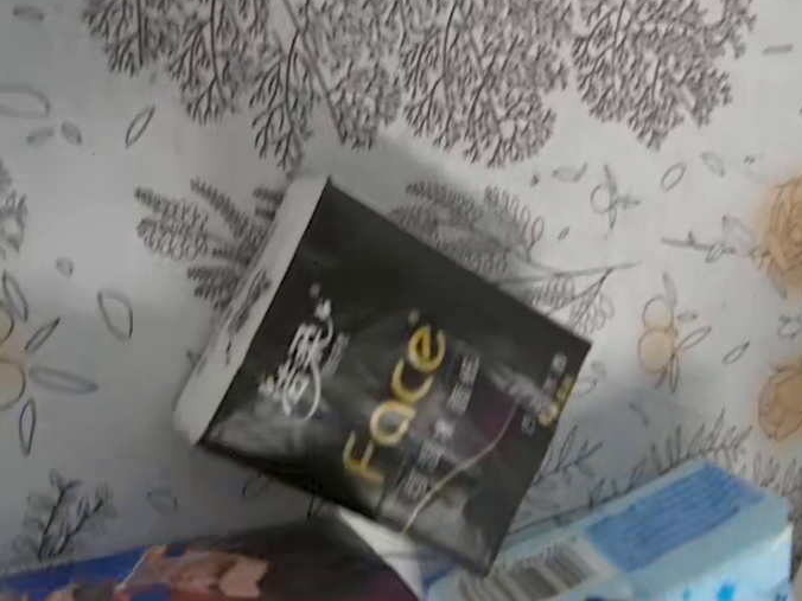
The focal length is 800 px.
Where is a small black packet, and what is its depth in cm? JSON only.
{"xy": [383, 383], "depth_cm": 13.4}
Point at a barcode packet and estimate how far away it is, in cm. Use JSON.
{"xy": [683, 551], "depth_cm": 15.7}
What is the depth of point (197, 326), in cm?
14.8
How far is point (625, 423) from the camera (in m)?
0.18
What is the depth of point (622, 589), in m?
0.15
